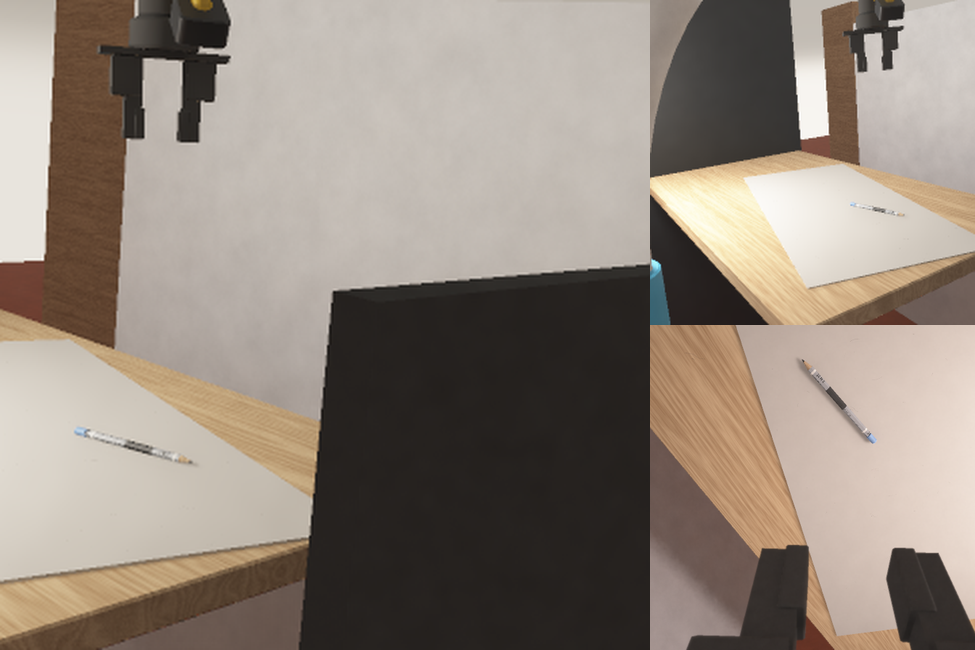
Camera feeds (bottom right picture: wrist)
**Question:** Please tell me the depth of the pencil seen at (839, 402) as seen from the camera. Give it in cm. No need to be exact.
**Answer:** 34 centimetres

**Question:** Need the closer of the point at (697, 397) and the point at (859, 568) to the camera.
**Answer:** the point at (697, 397)

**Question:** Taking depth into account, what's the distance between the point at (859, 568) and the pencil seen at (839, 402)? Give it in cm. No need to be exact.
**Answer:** 26 centimetres

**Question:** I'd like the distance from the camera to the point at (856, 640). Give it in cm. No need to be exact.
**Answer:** 56 centimetres

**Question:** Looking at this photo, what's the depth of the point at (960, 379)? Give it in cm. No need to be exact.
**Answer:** 32 centimetres

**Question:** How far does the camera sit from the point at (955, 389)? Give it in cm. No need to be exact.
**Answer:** 33 centimetres

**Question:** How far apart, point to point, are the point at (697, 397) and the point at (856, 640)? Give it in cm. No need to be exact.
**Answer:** 49 centimetres

